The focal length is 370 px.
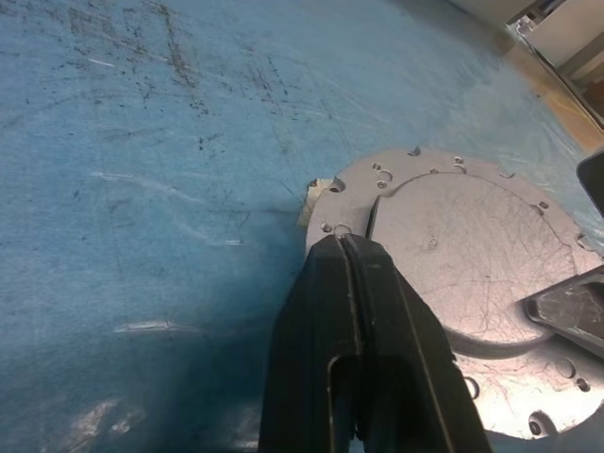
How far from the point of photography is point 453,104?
0.340 meters

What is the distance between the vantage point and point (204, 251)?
0.117 meters

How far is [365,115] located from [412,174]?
0.107 meters

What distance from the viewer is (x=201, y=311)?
0.105 meters

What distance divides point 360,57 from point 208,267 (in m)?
0.235

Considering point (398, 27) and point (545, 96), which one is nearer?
point (398, 27)

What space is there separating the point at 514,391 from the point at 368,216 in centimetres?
6.3

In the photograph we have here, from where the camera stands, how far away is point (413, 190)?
12.6cm

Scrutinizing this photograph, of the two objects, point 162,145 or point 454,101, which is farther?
point 454,101

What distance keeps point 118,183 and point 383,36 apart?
31.2 cm

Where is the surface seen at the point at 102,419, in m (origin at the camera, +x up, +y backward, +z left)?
(-0.042, -0.080, 0.043)

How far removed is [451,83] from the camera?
37.7 centimetres

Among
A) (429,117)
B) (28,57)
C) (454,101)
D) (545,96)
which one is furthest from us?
(545,96)

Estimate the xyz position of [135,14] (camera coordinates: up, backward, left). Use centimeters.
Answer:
(9.6, -16.5, 7.4)

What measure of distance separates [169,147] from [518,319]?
125 millimetres

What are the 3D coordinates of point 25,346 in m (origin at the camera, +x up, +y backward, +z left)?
(-0.026, -0.079, 0.060)

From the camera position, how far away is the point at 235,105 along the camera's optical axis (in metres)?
0.167

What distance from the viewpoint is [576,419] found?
93 millimetres

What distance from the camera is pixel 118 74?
14.0 cm

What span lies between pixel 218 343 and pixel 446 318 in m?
0.063

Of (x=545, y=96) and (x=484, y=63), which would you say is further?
(x=545, y=96)

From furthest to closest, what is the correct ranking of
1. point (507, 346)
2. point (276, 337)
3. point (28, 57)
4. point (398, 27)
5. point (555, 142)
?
point (555, 142), point (398, 27), point (28, 57), point (507, 346), point (276, 337)

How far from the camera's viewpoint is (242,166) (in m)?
0.147
